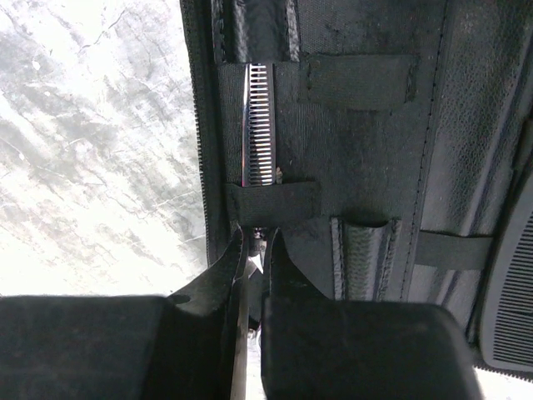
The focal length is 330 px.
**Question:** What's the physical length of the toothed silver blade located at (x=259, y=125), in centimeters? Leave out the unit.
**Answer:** 5

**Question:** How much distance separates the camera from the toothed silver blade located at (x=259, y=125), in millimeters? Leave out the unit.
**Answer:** 130

